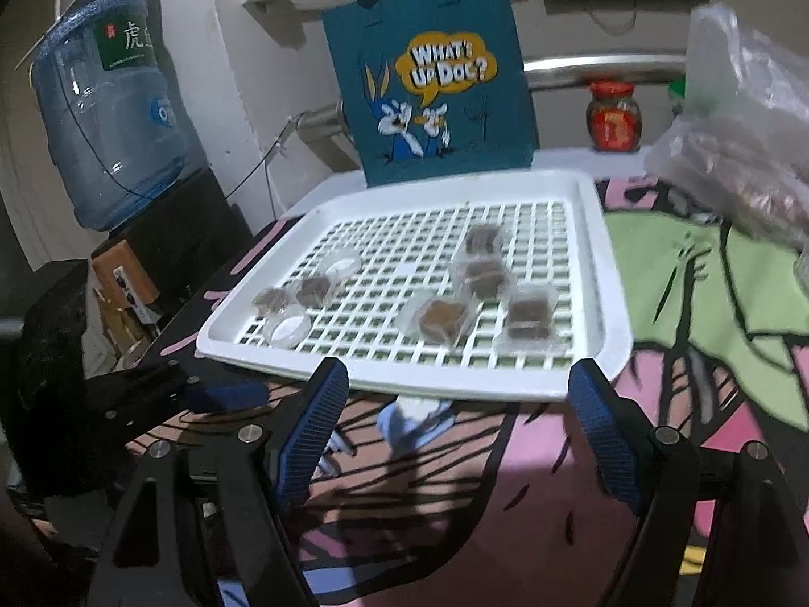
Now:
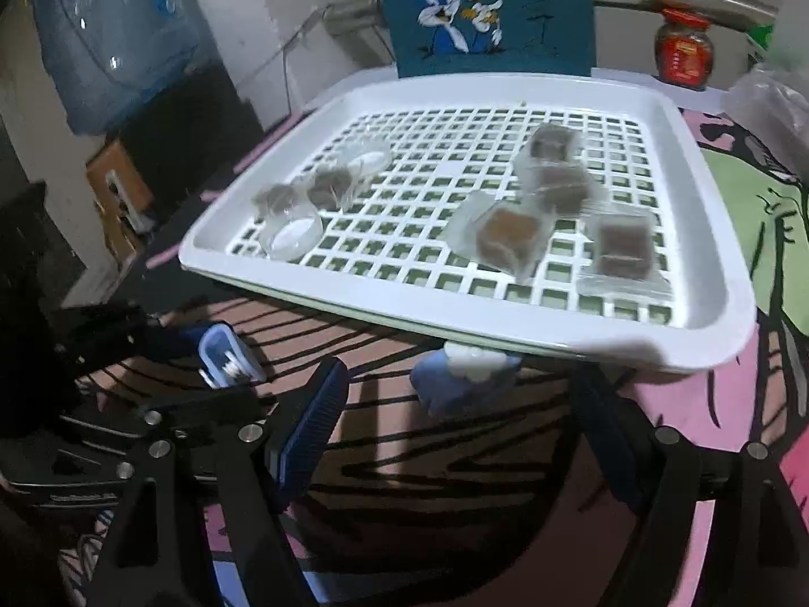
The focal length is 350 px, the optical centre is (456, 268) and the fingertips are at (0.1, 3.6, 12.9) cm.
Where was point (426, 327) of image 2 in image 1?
[382, 387]
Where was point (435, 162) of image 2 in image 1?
[395, 265]
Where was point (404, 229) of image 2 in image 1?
[372, 321]
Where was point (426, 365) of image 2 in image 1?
[384, 413]
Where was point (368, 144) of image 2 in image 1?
[342, 252]
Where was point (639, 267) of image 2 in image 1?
[539, 330]
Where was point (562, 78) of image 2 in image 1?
[498, 175]
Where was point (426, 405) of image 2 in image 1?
[389, 443]
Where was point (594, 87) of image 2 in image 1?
[523, 179]
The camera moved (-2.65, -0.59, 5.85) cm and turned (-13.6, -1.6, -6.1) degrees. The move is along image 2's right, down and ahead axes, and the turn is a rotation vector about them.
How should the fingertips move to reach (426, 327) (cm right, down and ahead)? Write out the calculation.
Same point in image 1: (382, 387)
Lens distortion: too large to triangulate
Estimated depth ~ 12.0 cm
Right of the camera = (x - centre x) * depth / focal length = (426 - 456) * 12.0 / 350 = -1.0 cm
Down from the camera = (y - centre y) * depth / focal length = (327 - 268) * 12.0 / 350 = 2.0 cm
From the fingertips = (right, down, depth) - fingertips = (-1.0, 2.0, 12.0) - (0.1, 3.6, 12.9) = (-1.1, -1.6, -0.9) cm
Between the fingers? maybe
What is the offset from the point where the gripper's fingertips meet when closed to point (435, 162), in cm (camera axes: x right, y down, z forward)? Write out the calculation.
Same point in image 1: (395, 265)
Lens distortion: small
Without the rotation = (395, 265) rotated by (13.6, 1.6, 6.1) degrees = (408, 174)
Parallax in x = 408 - 435 = -27 px
Pixels from centre = 408 - 456 = -48 px
Depth = (focal length * move right - pixels from centre * move ahead) / parallax = (350 * (-2.65) - (-48) * 5.85) / (-27) = (-927.5 - (-280.8)) / (-27) = -646.7 / (-27) = 24.0 cm
Right of the camera ~ -1.5 cm
Down from the camera ~ -7.5 cm
From the fingertips = (right, down, depth) - fingertips = (-1.5, -7.5, 24.0) - (0.1, 3.6, 12.9) = (-1.6, -11.1, 11.1) cm
Between the fingers? no
